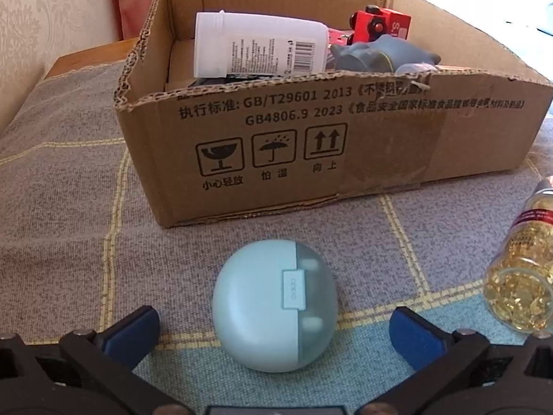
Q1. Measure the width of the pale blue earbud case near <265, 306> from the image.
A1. 5.1 cm

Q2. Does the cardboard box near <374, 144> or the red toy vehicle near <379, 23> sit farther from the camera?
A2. the red toy vehicle

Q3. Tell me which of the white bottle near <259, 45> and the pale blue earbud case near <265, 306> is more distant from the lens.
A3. the white bottle

